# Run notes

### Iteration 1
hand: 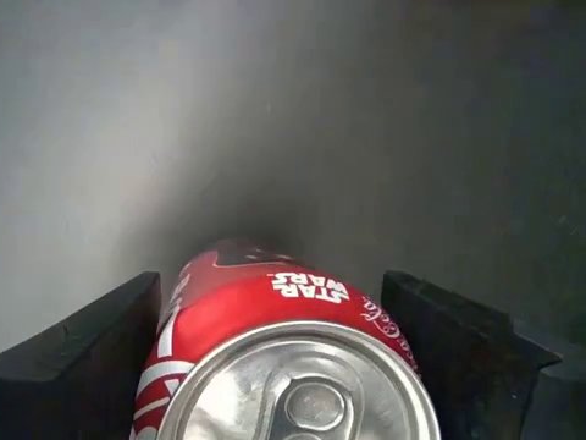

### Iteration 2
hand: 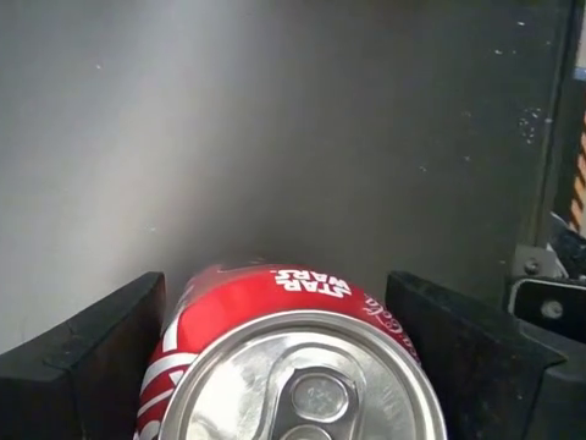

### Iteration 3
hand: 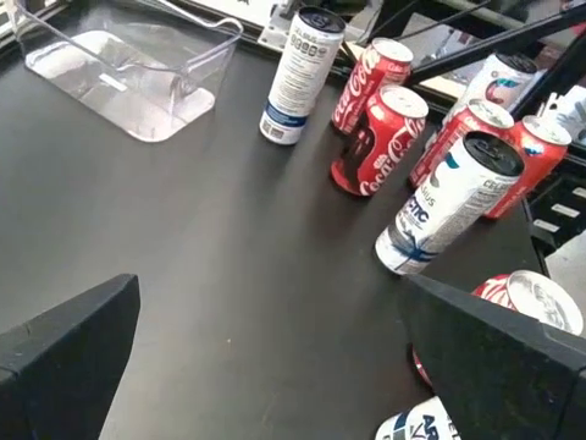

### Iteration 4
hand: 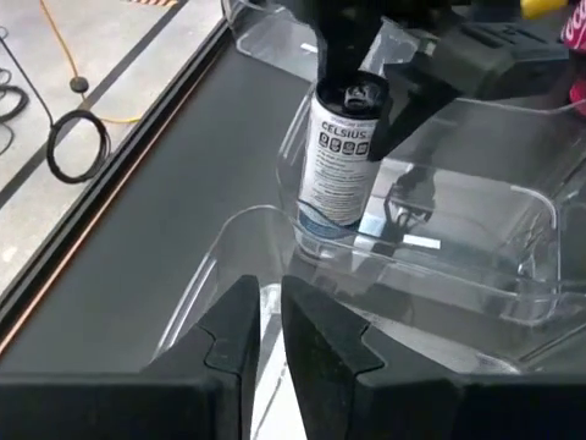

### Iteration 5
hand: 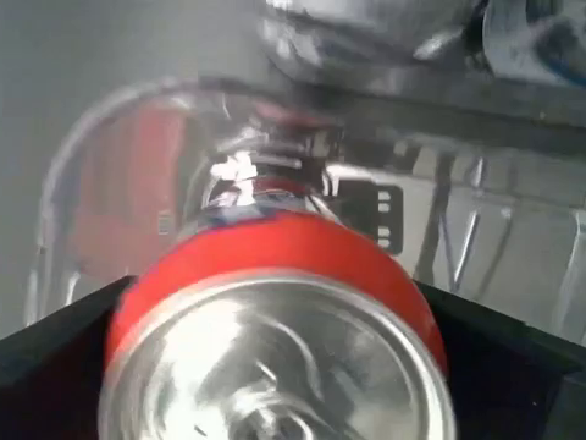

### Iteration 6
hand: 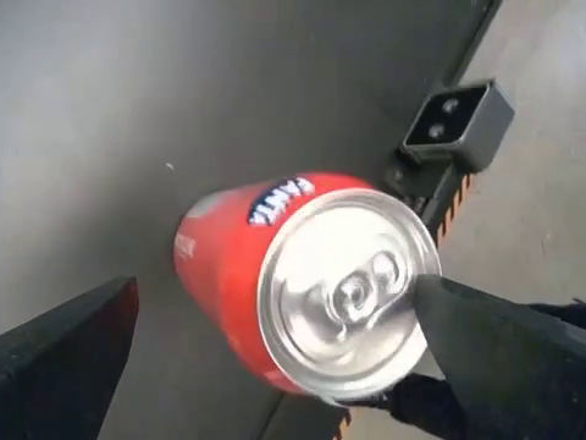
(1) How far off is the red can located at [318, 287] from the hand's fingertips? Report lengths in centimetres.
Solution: 1.4 cm
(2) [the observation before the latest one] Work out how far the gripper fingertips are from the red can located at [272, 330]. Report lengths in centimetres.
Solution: 4.8 cm
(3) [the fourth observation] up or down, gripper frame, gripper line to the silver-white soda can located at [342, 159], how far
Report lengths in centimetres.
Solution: 0.7 cm up
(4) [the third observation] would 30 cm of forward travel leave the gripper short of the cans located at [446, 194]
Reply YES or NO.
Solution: NO
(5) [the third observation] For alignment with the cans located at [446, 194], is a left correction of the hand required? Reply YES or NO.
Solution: NO
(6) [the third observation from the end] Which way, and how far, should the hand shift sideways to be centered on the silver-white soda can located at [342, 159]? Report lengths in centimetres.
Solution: 5.6 cm right
